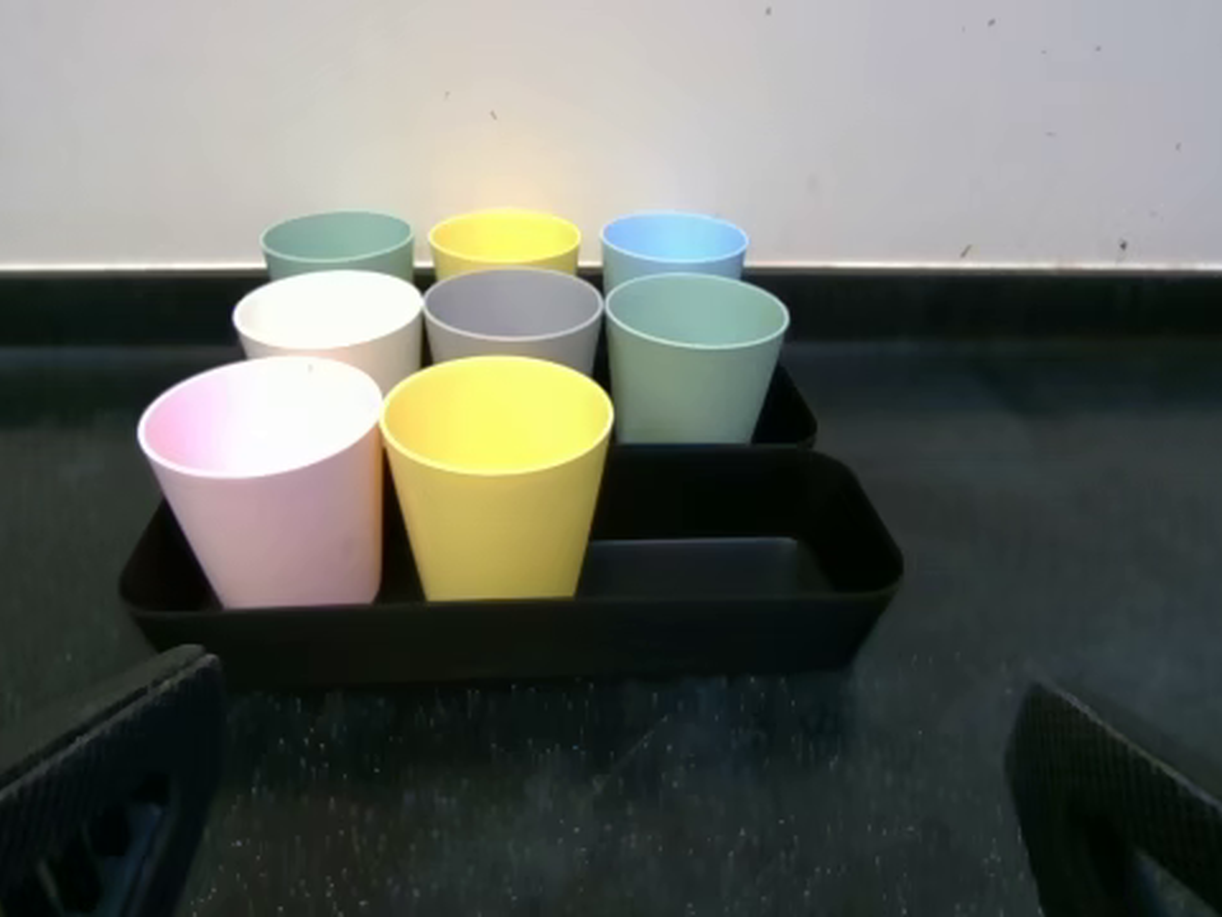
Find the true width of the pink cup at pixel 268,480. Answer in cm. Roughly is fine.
7
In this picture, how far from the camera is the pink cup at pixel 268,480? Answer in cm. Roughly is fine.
24
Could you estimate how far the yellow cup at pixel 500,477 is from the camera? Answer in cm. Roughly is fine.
24
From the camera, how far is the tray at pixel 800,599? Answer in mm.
265
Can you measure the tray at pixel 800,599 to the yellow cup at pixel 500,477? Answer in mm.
105
